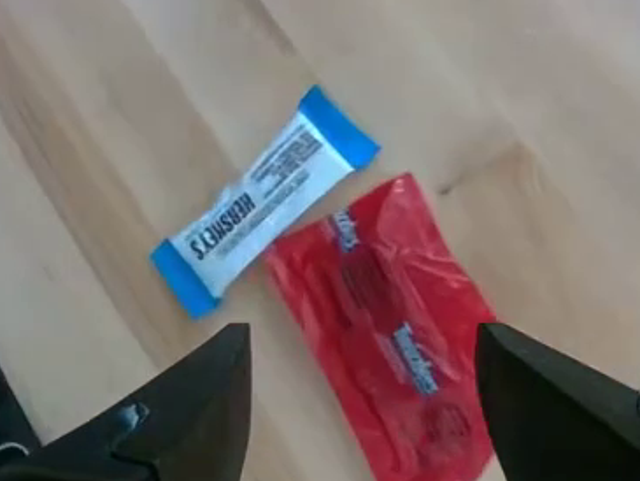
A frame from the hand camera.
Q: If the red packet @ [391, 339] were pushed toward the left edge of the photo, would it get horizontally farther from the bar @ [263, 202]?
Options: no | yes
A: no
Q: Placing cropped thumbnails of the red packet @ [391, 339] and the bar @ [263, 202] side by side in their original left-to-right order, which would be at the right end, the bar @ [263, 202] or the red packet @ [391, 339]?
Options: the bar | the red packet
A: the red packet
